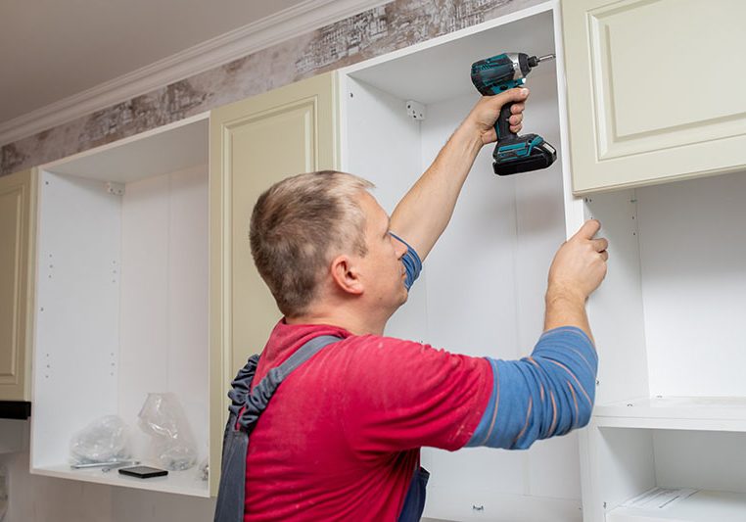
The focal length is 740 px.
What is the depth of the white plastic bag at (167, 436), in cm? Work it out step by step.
Edge pixels: (151, 393), (180, 470)
Actual span ≈ 29.4 cm
Span in pixels = √((180 − 151)² + (470 − 393)²) = 82 px
Depth = focal length × actual span / span in pixels = 740 × 29.4 / 82 = 265.3 cm
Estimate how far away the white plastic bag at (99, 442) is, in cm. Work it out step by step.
Edge pixels: (70, 440), (128, 440)
Actual span ≈ 21.6 cm
Span in pixels = 128 − 70 = 58 px
Depth = focal length × actual span / span in pixels = 740 × 21.6 / 58 = 275.6 cm
